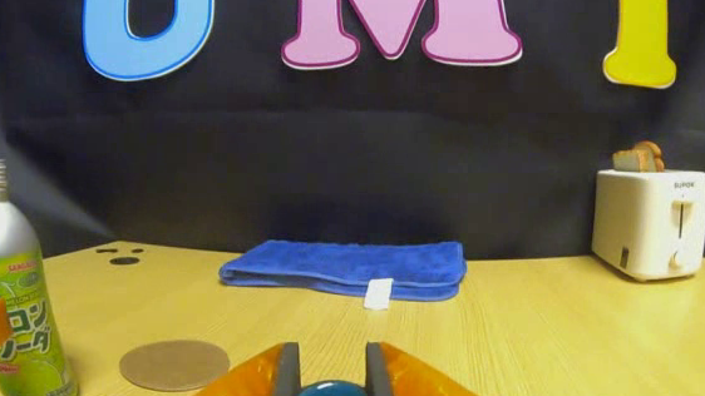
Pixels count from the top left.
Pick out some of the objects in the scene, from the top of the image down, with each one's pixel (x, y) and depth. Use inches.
- blue towel: [419, 272]; 20.9 in
- round brown coaster: [177, 365]; 11.8 in

